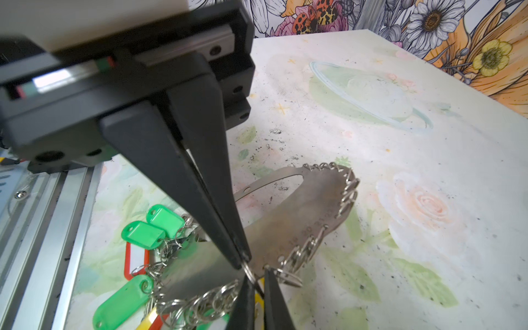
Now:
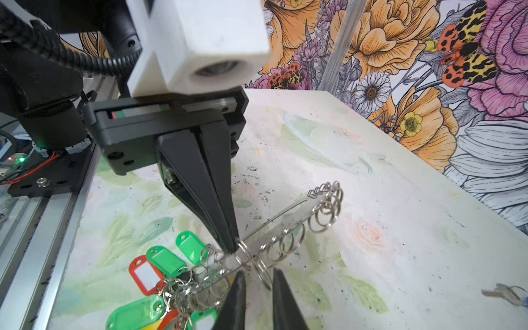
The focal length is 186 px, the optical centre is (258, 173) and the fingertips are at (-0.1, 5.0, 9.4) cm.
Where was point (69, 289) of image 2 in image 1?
[88, 267]
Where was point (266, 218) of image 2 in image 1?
[294, 189]
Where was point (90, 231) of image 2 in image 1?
[106, 207]
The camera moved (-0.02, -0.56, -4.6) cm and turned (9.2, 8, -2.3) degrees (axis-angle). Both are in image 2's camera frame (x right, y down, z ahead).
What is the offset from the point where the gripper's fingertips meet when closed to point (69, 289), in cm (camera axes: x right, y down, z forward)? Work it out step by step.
Match in image 1: (88, 267)
Lens distortion: small
With the camera's turn undone = (88, 267) rotated by (-9.2, -8, 2.3) degrees = (2, 320)
Shift in x = 2 − 69 = -67 px
Pixels from centre = 2 − 258 = -256 px
Depth = (focal length × move right − pixels from centre × move ahead) ÷ shift = (186 × (-0.02) − (-256) × (-4.6)) ÷ (-67) = (-3.72 − 1177.6) ÷ (-67) = -1181.32 ÷ (-67) = 17.6 cm
Right of the camera ≈ -18.0 cm
Down from the camera ≈ 10.3 cm
From the fingertips = (right, down, depth) − fingertips = (-18.0, 10.3, 17.6) − (-0.1, 5.0, 9.4) = (-17.9, 5.3, 8.2) cm
Between the fingers? no
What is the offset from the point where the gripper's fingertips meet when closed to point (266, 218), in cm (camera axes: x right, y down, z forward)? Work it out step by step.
Match in image 1: (294, 189)
Lens distortion: small
With the camera's turn undone = (294, 189) rotated by (-9.2, -8, 2.3) degrees = (267, 220)
Shift in y = 220 − 218 = 2 px, too small to triangulate
Depth by eye ≈ 27.7 cm
Right of the camera ≈ 1.2 cm
Down from the camera ≈ 6.2 cm
From the fingertips = (right, down, depth) − fingertips = (1.2, 6.2, 27.7) − (-0.1, 5.0, 9.4) = (1.3, 1.2, 18.3) cm
Between the fingers? no
